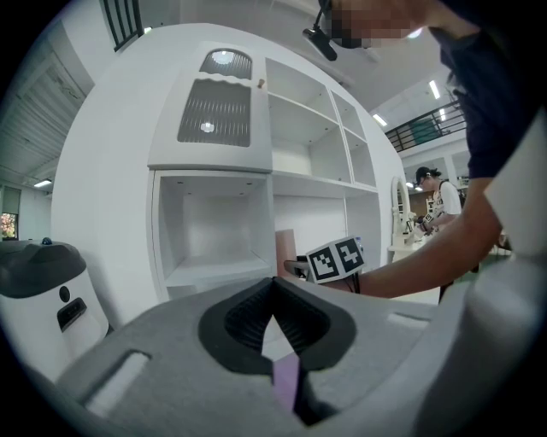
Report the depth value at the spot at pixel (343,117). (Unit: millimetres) The spot at pixel (343,117) appears at a camera distance of 737 millimetres.
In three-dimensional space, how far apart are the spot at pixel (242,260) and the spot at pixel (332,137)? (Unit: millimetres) The distance separating the spot at pixel (242,260) and the spot at pixel (332,137) is roughly 691 millimetres.
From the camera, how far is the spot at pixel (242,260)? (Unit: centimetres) In camera coordinates, the spot at pixel (242,260) has a depth of 38.2 centimetres.
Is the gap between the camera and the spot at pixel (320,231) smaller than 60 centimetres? nope
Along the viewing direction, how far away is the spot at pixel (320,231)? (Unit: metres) The spot at pixel (320,231) is at a depth of 0.754 metres.
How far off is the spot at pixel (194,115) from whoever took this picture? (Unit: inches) The spot at pixel (194,115) is at a depth of 9.7 inches.
